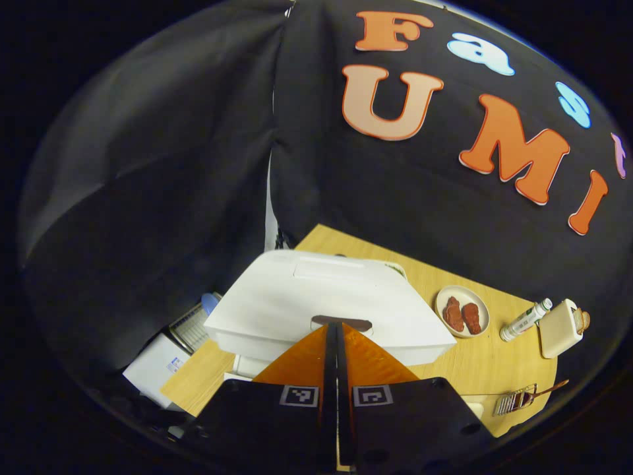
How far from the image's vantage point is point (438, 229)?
60.6cm

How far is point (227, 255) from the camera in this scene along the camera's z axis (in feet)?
3.046

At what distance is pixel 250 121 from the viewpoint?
66.2 cm

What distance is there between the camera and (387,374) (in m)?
0.075

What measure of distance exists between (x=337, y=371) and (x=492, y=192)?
2.170ft

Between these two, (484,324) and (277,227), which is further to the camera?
(277,227)

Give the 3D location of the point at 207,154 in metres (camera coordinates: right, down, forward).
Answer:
(-0.363, -0.309, 0.576)

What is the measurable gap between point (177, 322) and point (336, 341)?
3.495ft

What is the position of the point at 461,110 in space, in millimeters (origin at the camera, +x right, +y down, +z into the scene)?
(404, -417, 385)

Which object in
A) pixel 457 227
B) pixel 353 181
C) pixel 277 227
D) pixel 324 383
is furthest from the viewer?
pixel 277 227

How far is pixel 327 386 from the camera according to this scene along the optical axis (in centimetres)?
6.8

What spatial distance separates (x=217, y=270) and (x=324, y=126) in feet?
2.737

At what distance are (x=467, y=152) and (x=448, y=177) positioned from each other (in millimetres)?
113

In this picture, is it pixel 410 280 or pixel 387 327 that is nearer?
pixel 387 327

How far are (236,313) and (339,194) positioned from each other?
0.681 metres

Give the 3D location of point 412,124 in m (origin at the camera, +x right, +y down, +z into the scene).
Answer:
(0.284, -0.393, 0.505)

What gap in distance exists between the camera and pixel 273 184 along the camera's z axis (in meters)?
0.951

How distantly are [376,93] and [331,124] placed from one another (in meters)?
0.219

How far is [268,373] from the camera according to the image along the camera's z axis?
79mm

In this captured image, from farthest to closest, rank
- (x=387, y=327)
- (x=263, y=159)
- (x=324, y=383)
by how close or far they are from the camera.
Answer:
1. (x=263, y=159)
2. (x=387, y=327)
3. (x=324, y=383)

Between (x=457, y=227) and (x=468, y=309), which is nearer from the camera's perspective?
(x=468, y=309)

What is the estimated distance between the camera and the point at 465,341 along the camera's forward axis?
1.270ft

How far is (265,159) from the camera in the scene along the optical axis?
2.825 feet
